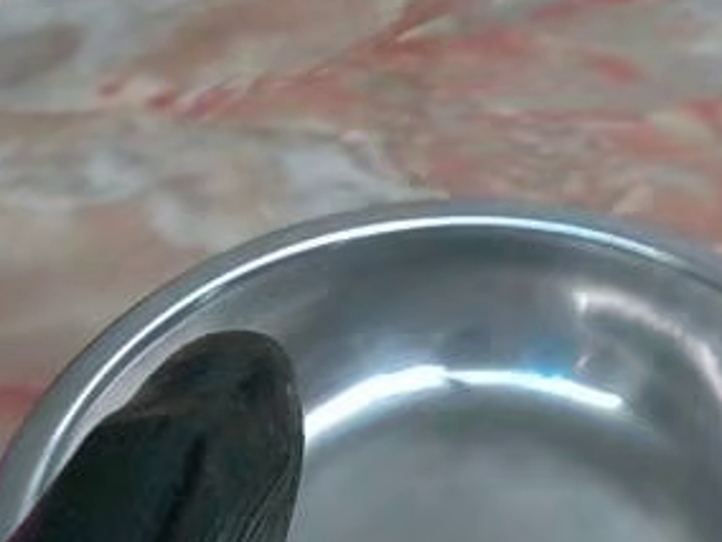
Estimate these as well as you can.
What's the as-the-crow-flies distance from the surface at x=474, y=250 to the wide bowl at pixel x=517, y=497, in inches? Just the number.

2.4

Determine the distance from the surface at x=260, y=421 to the surface at x=143, y=6. Use inches. Just the number.

16.2

Which sits closer to the camera, the wide bowl at pixel x=517, y=497 or the surface at x=138, y=492, in this frame?

surface at x=138, y=492

